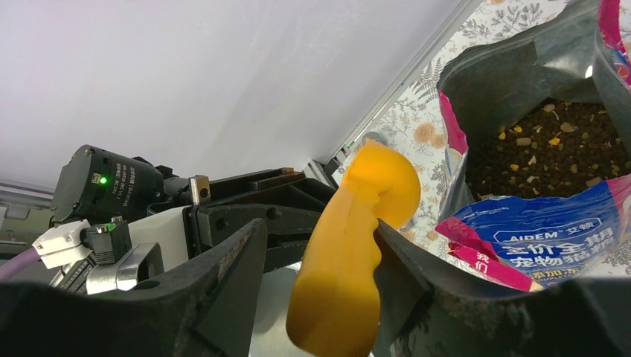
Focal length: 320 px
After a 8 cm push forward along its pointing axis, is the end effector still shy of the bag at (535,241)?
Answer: No
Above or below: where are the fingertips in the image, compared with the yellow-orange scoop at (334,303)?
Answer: Above
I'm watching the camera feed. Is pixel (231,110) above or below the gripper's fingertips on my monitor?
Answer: Above
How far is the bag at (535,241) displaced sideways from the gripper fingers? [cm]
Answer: 18.1 cm to the right
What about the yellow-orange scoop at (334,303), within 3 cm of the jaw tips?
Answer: No
